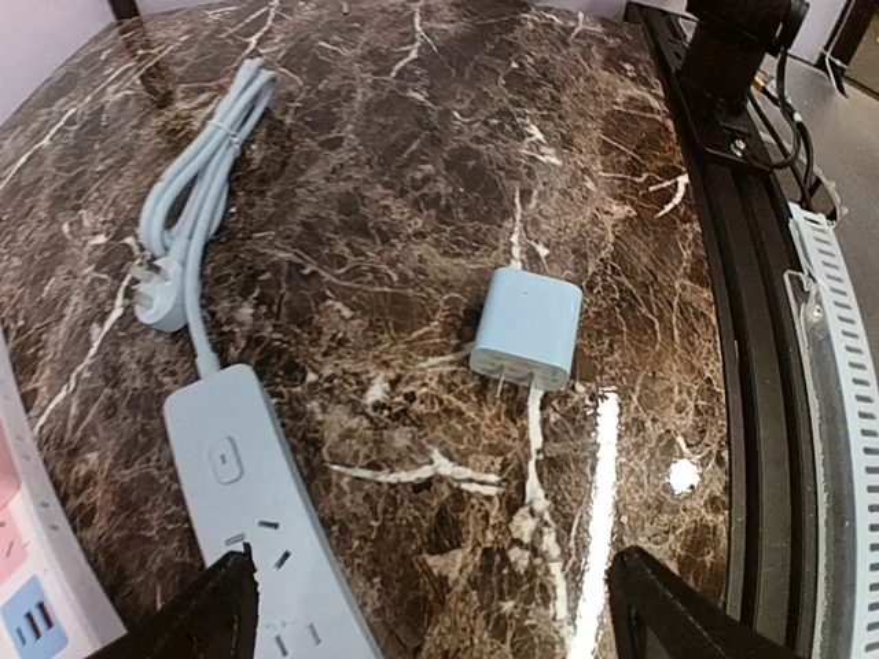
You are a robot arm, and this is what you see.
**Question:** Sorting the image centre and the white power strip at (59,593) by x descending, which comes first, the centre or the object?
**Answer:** The centre.

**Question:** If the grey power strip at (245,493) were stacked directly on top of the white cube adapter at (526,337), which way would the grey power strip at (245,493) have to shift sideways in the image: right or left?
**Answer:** Right.

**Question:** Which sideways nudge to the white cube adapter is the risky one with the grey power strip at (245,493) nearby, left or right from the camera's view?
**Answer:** Left.

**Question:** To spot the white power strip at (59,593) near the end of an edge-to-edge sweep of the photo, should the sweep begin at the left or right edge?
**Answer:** Right.

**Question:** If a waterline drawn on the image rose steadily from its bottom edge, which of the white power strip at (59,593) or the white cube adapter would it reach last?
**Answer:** The white cube adapter.

